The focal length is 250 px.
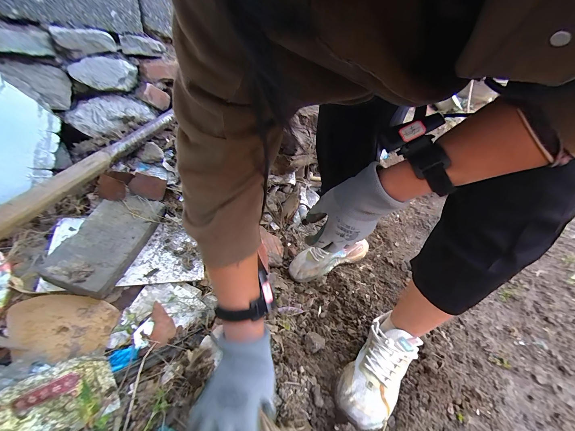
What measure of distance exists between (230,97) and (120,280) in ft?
1.571

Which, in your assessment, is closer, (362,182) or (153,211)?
(362,182)

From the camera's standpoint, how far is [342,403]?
43.2 cm

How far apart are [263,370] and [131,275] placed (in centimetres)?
36.2

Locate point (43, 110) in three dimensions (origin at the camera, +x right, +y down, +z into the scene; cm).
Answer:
(-59.1, -25.6, 60.1)

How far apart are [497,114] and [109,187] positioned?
0.674m

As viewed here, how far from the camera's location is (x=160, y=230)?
0.611 metres

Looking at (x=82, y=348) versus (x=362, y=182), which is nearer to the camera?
(x=362, y=182)

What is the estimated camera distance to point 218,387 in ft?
1.102

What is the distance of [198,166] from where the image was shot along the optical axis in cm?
28.3

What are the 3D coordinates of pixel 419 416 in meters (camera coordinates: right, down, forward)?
(0.240, 0.367, 0.451)

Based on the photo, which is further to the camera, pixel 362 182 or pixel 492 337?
pixel 492 337

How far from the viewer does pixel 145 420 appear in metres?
0.359

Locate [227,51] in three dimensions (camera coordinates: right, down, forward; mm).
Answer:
(-51, -139, 210)

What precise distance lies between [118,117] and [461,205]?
2.816 feet

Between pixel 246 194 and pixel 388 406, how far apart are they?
0.457 meters

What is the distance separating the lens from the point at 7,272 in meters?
0.452

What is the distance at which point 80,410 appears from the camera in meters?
0.376

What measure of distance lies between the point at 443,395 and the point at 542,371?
298 millimetres

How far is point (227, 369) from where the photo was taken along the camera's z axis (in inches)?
13.75

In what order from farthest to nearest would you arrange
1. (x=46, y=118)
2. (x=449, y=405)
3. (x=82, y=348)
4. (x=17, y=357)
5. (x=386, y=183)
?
(x=46, y=118), (x=449, y=405), (x=82, y=348), (x=17, y=357), (x=386, y=183)

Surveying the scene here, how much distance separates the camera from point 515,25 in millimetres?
138

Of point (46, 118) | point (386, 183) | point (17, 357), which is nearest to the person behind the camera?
point (386, 183)
